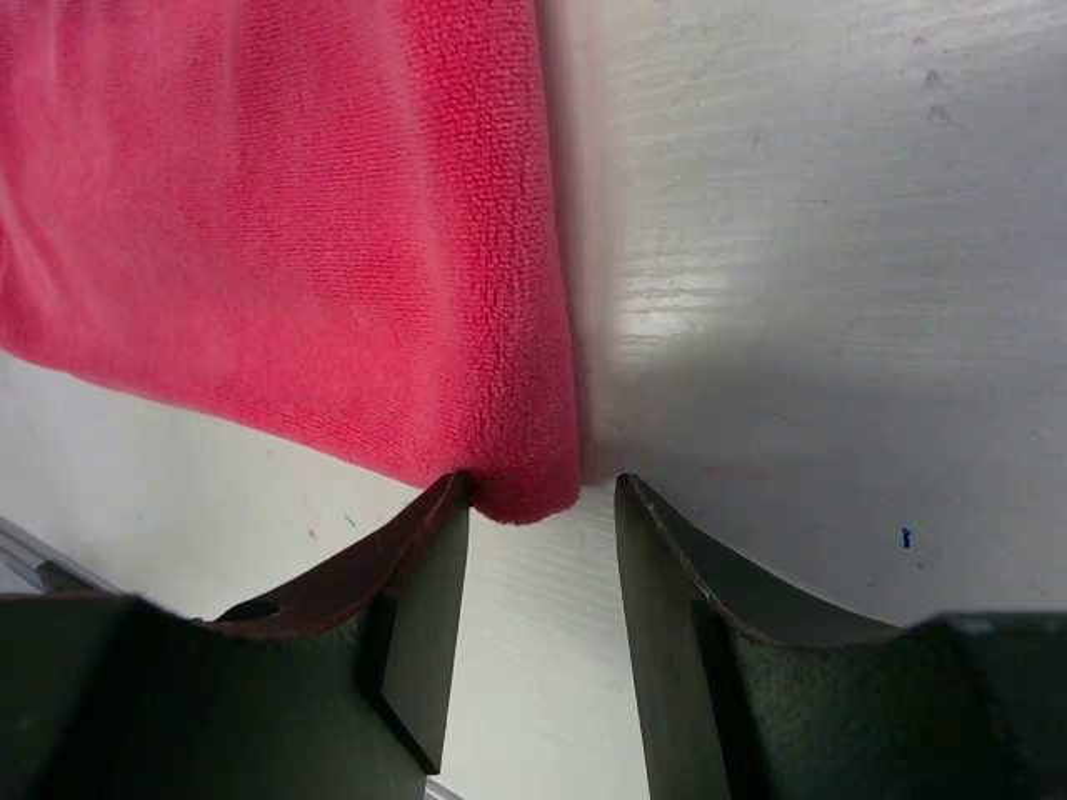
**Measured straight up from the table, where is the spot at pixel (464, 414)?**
1.9 centimetres

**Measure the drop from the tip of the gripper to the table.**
1.6 centimetres

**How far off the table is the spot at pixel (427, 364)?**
1.5 centimetres

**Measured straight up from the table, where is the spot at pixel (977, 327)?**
0.0 centimetres

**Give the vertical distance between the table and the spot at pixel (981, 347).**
0.0 centimetres

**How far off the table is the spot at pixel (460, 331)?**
1.6 centimetres

